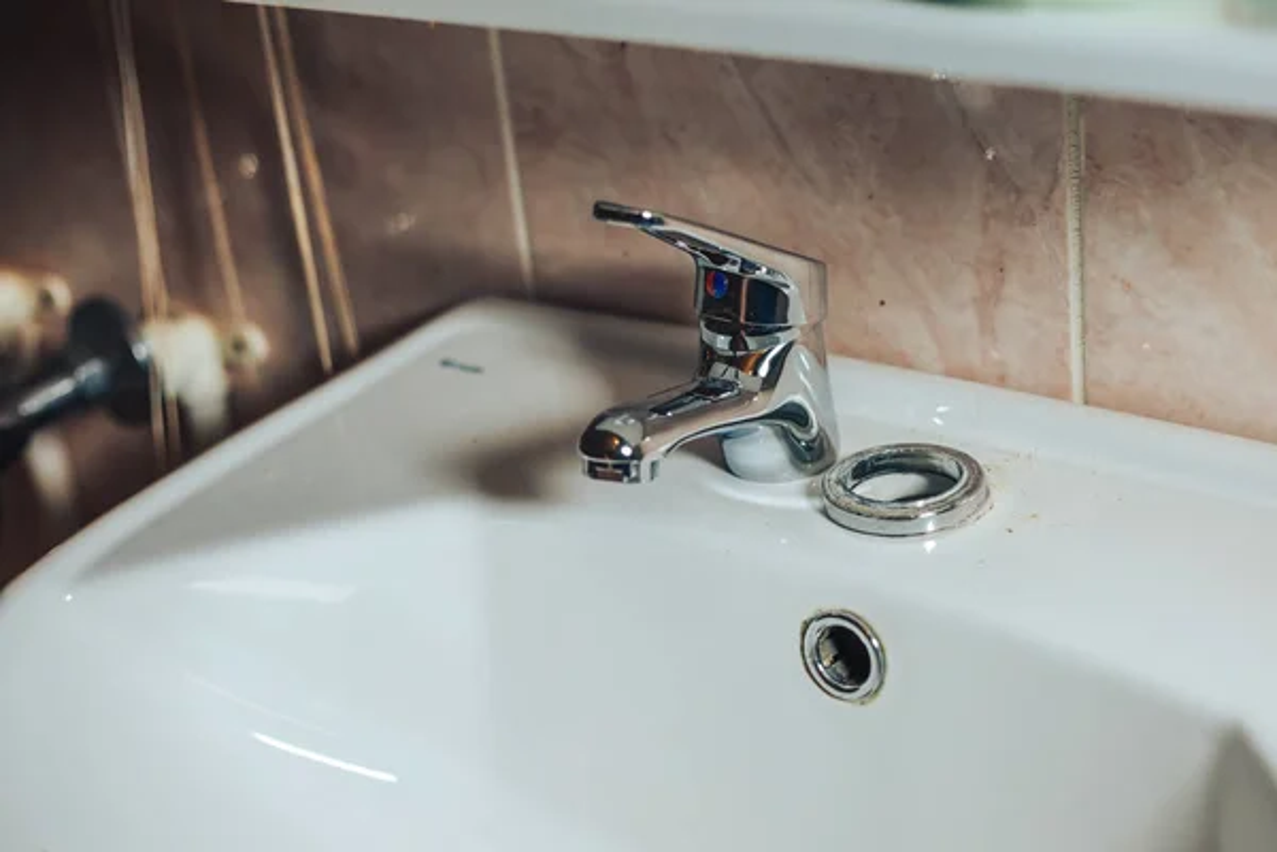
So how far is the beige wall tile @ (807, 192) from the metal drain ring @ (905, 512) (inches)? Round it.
A string stretched from the beige wall tile @ (807, 192) to the metal drain ring @ (905, 512) would measure 7 in.
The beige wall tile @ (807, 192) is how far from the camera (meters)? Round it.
The beige wall tile @ (807, 192) lies at roughly 1.01 m from the camera.
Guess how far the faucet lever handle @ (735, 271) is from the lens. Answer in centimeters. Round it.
In camera coordinates, the faucet lever handle @ (735, 271) has a depth of 92 cm.
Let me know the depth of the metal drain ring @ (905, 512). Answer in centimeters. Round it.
The camera sees the metal drain ring @ (905, 512) at a depth of 92 cm.
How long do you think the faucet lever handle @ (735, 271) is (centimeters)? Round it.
The object referred to as the faucet lever handle @ (735, 271) is roughly 10 cm long.
